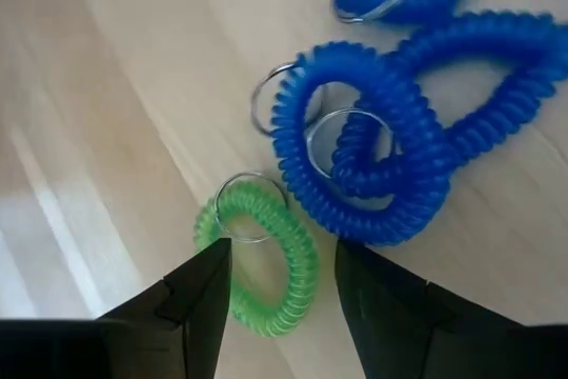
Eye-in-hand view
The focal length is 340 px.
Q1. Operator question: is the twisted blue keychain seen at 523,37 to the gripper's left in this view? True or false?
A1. false

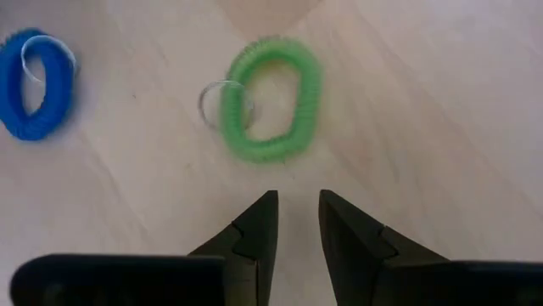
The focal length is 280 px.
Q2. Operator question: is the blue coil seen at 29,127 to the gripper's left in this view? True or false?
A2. true

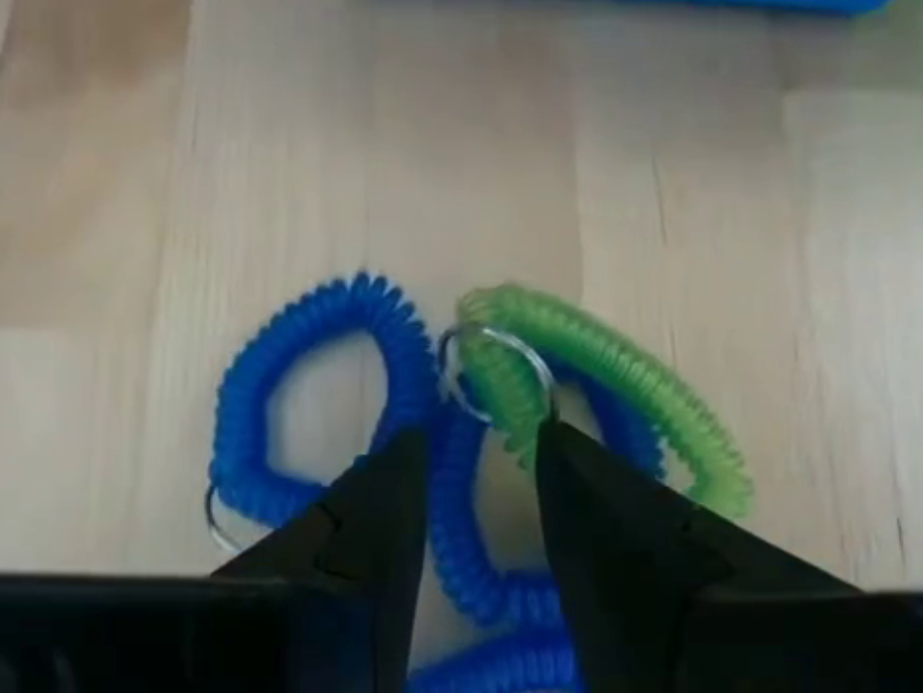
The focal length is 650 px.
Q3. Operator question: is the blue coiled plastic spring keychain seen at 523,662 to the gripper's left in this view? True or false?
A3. false

